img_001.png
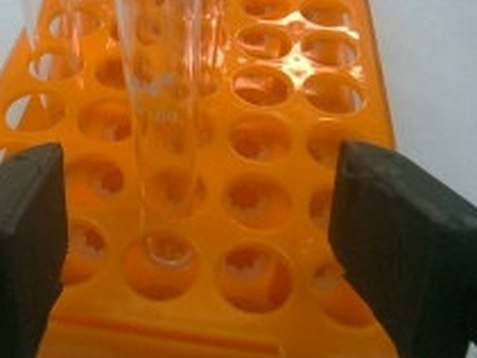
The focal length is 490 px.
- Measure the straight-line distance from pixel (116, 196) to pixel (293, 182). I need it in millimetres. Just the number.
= 48
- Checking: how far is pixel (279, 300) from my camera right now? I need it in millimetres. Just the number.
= 118
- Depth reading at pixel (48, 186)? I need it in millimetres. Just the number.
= 83
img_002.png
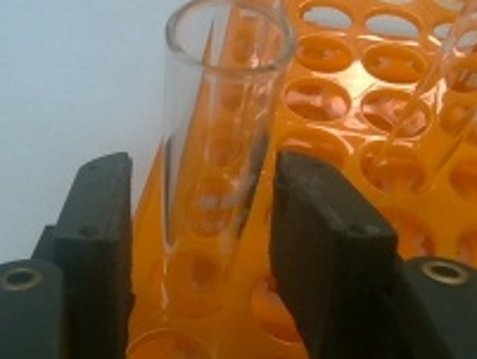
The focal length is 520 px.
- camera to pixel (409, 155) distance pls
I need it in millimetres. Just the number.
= 144
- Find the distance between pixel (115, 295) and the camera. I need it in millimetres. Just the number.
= 71
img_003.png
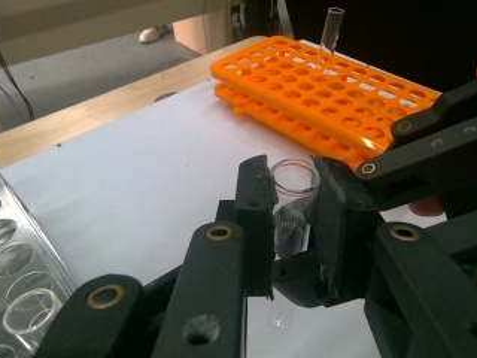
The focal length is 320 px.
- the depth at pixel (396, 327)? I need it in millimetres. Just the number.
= 67
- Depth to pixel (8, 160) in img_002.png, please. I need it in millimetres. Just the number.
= 195
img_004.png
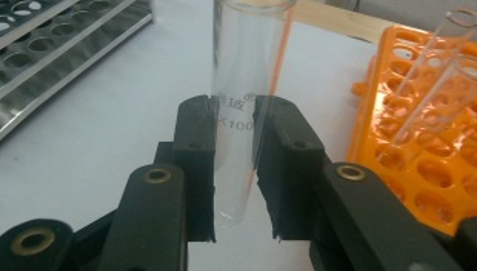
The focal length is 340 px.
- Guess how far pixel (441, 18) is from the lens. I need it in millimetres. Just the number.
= 1907
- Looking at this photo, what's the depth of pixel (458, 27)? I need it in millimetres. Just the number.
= 167
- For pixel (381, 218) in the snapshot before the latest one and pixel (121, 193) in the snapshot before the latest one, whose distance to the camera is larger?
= pixel (121, 193) in the snapshot before the latest one
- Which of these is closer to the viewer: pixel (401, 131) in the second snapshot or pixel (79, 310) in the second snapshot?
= pixel (79, 310) in the second snapshot
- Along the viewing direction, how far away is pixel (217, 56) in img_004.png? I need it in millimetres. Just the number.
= 75
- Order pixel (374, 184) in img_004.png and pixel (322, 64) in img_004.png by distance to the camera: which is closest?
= pixel (374, 184) in img_004.png
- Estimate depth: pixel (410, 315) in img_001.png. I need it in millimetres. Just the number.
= 80
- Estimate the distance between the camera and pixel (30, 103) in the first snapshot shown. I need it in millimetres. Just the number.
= 145
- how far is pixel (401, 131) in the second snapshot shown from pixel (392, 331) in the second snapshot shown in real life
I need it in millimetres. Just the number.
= 82
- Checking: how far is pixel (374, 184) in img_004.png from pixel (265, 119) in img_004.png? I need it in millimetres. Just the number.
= 29
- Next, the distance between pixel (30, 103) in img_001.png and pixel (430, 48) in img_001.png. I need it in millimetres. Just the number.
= 209
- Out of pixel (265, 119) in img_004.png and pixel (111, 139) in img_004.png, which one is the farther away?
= pixel (111, 139) in img_004.png
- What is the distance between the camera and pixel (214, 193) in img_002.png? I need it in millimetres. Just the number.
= 85
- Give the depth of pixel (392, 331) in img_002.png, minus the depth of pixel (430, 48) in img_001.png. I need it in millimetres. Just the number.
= -196
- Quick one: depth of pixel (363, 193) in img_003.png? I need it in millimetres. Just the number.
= 82
